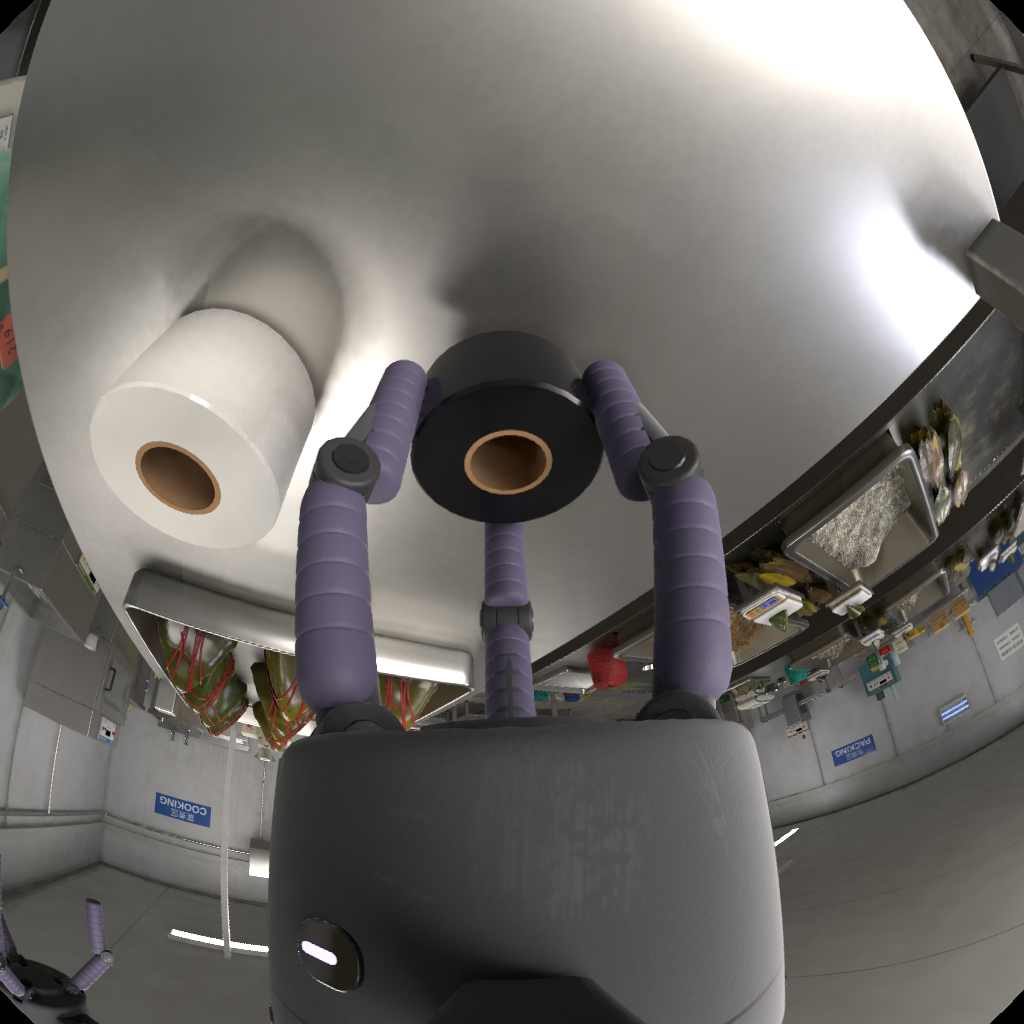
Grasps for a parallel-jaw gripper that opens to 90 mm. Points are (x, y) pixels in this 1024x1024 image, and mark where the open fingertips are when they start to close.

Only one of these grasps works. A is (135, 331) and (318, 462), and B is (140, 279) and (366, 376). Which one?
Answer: A

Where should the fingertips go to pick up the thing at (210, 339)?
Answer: [[125, 359], [298, 482]]

